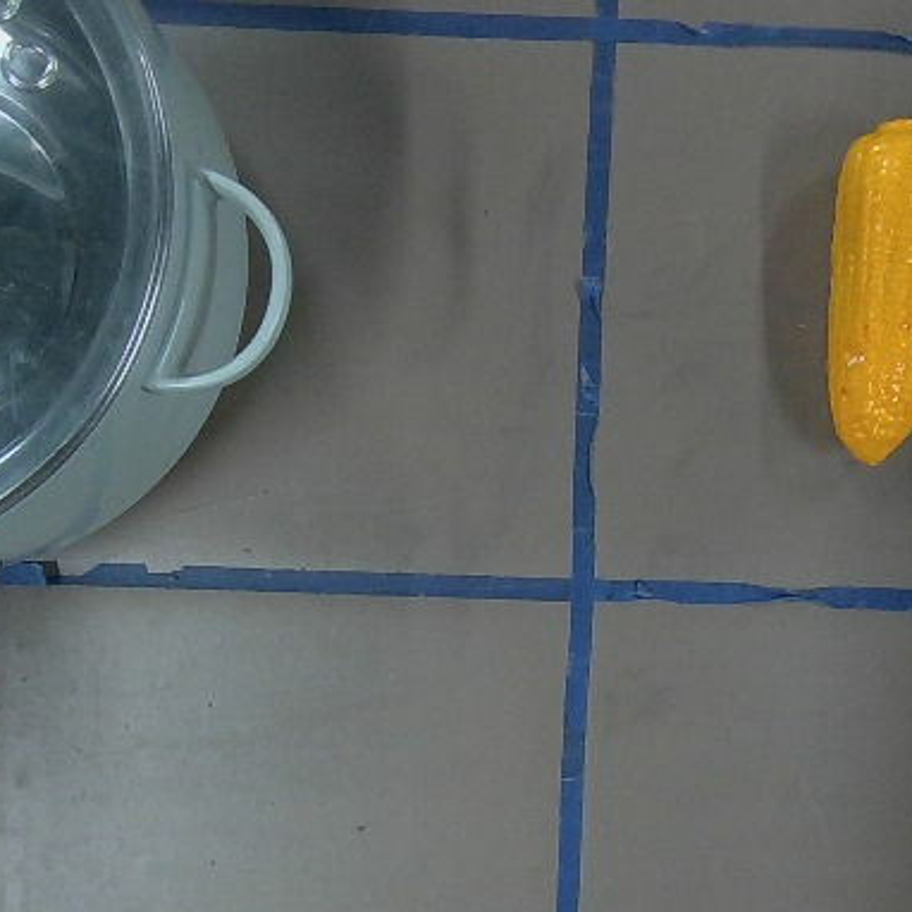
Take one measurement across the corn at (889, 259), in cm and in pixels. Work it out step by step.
Actual size: about 13.8 cm
Endpoints: (870, 464), (903, 119)
Size in pixels = sqrt((903 - 870)^2 + (464 - 119)^2) = 347 px
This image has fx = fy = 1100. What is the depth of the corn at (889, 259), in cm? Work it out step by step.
Depth = focal length * actual size / size in pixels = 1100 * 13.8 / 347 = 43.7 cm
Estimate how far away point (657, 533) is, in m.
0.483
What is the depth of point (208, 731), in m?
0.485
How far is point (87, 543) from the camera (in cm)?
47.7
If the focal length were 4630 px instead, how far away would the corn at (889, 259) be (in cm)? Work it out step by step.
Depth = focal length * actual size / size in pixels = 4630 * 13.8 / 347 = 184.1 cm
